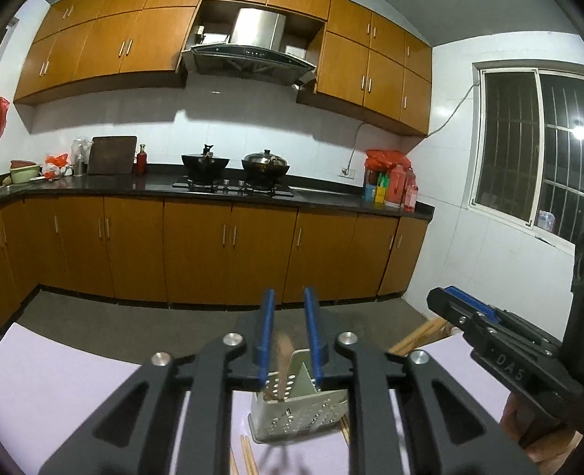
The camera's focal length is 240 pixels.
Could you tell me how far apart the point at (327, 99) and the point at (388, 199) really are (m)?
0.93 m
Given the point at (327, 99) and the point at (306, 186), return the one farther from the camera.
the point at (306, 186)
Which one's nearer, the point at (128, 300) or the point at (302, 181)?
the point at (128, 300)
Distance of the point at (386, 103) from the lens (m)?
1.48 m
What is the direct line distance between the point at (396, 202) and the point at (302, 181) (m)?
0.79 m
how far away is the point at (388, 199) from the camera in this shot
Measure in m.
1.81 m
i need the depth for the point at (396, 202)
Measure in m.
1.78 m
